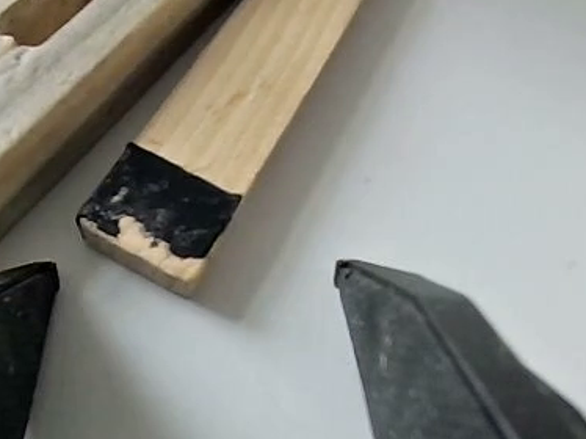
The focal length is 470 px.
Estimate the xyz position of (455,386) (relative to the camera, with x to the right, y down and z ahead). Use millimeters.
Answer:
(20, 21, 63)

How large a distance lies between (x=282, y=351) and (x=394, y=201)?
4.7cm

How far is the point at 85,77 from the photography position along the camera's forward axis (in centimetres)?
9.0

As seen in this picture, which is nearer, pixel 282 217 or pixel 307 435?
pixel 307 435

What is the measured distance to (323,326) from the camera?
0.102 metres

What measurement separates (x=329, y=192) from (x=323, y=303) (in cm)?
2.9

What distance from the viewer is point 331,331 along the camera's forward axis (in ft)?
0.335

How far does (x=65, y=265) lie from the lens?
9.5 cm

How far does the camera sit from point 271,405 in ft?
0.302

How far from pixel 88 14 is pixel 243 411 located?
8.7 centimetres

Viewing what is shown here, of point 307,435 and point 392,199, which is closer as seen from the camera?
point 307,435

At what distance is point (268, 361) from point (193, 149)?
0.046 m

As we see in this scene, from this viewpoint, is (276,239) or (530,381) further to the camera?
(276,239)

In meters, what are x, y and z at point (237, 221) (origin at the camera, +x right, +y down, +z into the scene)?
(-0.013, 0.001, 0.110)

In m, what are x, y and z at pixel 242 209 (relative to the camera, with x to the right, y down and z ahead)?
(-0.012, -0.002, 0.111)

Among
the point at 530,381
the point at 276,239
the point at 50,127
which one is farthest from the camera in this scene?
the point at 276,239

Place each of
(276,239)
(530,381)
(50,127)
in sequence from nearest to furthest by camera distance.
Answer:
(530,381), (50,127), (276,239)

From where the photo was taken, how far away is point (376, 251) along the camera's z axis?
0.374 feet

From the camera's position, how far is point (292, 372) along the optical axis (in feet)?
0.315

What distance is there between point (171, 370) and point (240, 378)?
1.4 cm

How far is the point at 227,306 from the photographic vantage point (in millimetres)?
100

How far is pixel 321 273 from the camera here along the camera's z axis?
108mm
